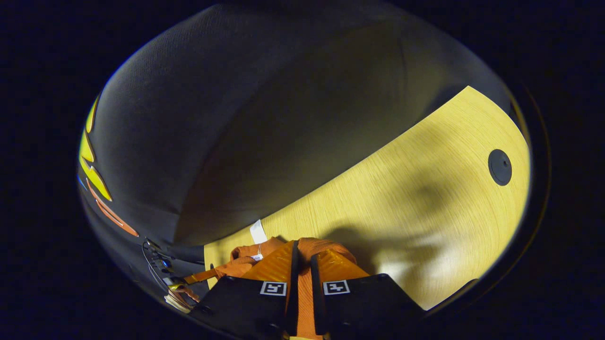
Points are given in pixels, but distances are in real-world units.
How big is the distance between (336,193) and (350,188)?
0.088 feet

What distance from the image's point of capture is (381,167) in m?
0.206

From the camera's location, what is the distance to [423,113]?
0.164 m

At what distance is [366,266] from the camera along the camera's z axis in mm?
159

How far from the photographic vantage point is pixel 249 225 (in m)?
0.344

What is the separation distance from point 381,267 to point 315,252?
12.4 centimetres

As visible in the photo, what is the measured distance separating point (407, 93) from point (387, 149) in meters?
0.109

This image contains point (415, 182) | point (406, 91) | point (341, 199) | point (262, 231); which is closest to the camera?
point (406, 91)

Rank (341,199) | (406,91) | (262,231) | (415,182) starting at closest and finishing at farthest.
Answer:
(406,91) < (415,182) < (341,199) < (262,231)

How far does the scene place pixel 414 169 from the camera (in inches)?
6.62

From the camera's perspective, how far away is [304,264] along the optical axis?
0.323ft

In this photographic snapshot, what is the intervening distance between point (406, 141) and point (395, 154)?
3.3 centimetres

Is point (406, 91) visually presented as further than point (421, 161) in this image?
No

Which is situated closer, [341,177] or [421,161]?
[421,161]

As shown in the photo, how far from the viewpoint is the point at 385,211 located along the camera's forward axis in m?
0.176

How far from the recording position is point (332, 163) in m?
0.202

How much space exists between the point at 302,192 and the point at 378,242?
15.6 cm

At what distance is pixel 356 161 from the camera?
0.744 feet

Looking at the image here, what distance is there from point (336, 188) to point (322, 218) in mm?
62

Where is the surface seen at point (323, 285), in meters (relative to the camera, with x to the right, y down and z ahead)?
(0.011, 0.069, 0.060)

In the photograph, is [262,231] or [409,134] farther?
[262,231]

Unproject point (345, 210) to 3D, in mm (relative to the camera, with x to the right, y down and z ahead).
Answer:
(64, 64, 217)

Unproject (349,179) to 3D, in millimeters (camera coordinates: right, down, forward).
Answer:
(73, 10, 236)
